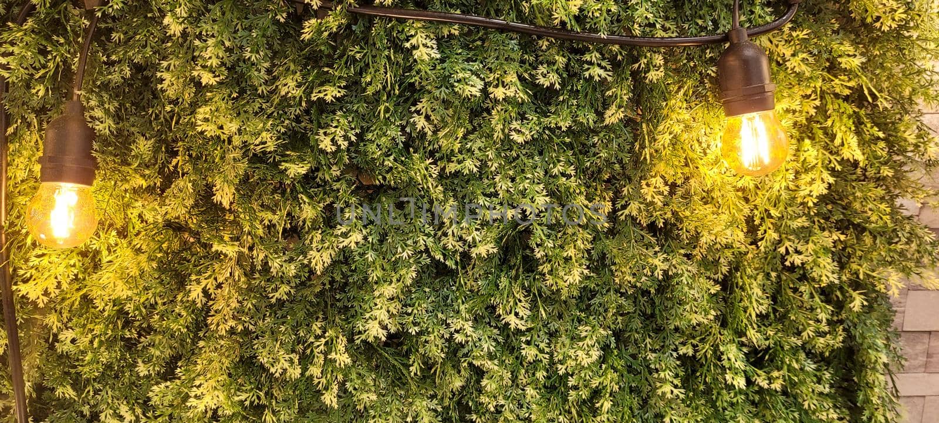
depth from camera for the glass bulb at 62,215
I need it in centimeters.
35 centimeters
camera to the black lamp holder at 745,77 distance pls
I need it in centimeters.
36 centimeters
The hanging light fixture at 66,172 — depth? I need it in centimeters.
35 centimeters
How much distance separates the camera from the bulb filament at 754,142? I need it in centimeters.
37 centimeters
What's the distance from my viewpoint to the spot at pixel 679,321? I need it in centimeters.
42 centimeters
Camera distance of the spot at pixel 114,127? I need it in centimeters.
38 centimeters
How far is the spot at pixel 259,260 from me, looking through this camera? I need it in centimeters.
38 centimeters
